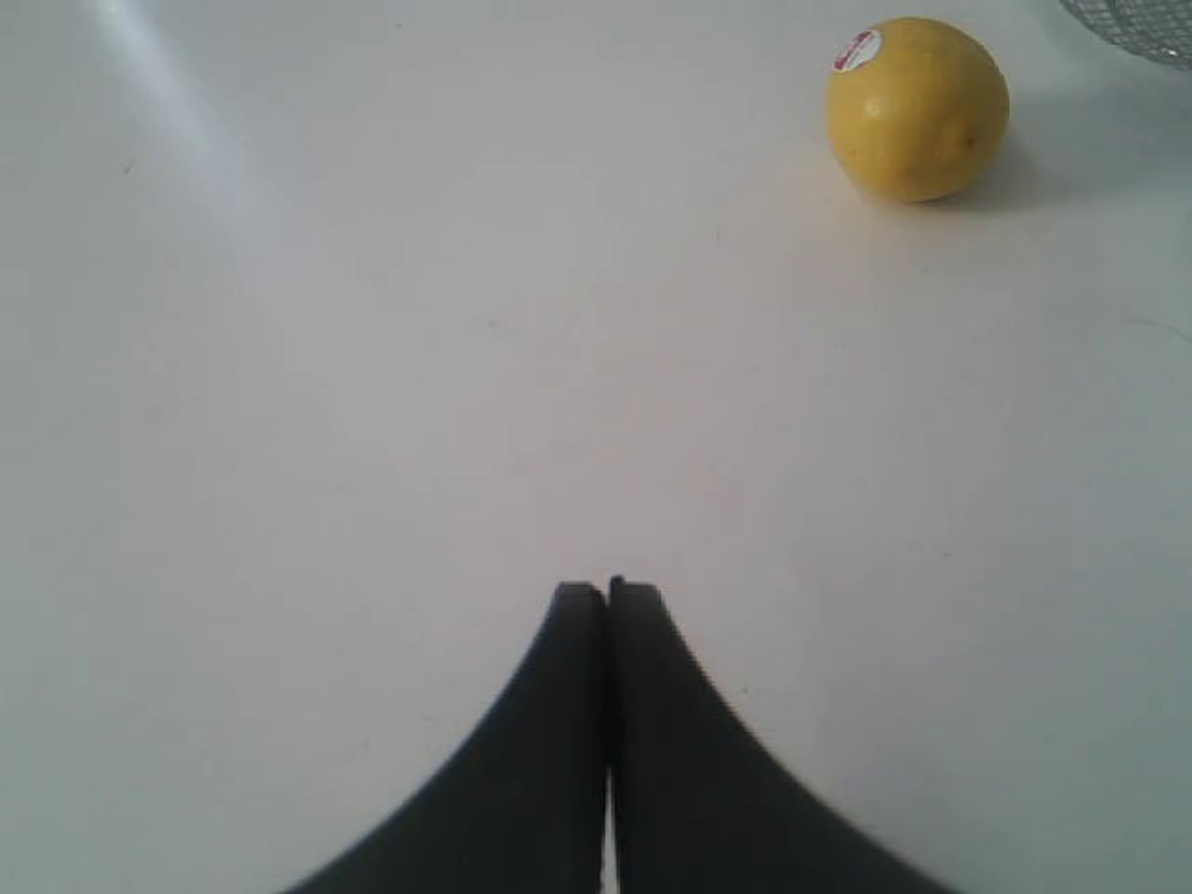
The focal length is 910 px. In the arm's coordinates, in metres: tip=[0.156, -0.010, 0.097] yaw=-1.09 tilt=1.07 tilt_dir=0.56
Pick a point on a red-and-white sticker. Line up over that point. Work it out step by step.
Red-and-white sticker: pixel (863, 47)
Where the gripper would land: (673, 870)
Offset right in the image ≈ 0.079 m
Offset up in the image ≈ 0.233 m
Image right, in the arm's axes = (cos(yaw), sin(yaw)) = (cos(-1.09), sin(-1.09)) = (0.462, -0.887)
Image up, in the arm's axes = (-sin(yaw), cos(yaw)) = (0.887, 0.462)
Move = offset right × image right + offset up × image up = 0.079 × (0.462, -0.887) + 0.233 × (0.887, 0.462) = (0.243, 0.038) m
Goal = tip + move = (0.156, -0.010) + (0.243, 0.038) = (0.399, 0.028) m
Length of the move = √(0.243² + 0.038²) = 0.246 m
Lined up already (within 0.02 m)? 0.246 ≥ 0.02, so no
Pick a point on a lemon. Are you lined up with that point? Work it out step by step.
Lemon: pixel (917, 92)
Where the gripper would land: (673, 870)
Offset right in the image ≈ 0.091 m
Offset up in the image ≈ 0.207 m
Image right, in the arm's axes = (cos(yaw), sin(yaw)) = (cos(-1.09), sin(-1.09)) = (0.462, -0.887)
Image up, in the arm's axes = (-sin(yaw), cos(yaw)) = (0.887, 0.462)
Move = offset right × image right + offset up × image up = 0.091 × (0.462, -0.887) + 0.207 × (0.887, 0.462) = (0.226, 0.015) m
Goal = tip + move = (0.156, -0.010) + (0.226, 0.015) = (0.382, 0.005) m
Length of the move = √(0.226² + 0.015²) = 0.226 m
Lined up (within 0.02 m)? 0.226 ≥ 0.02, so no
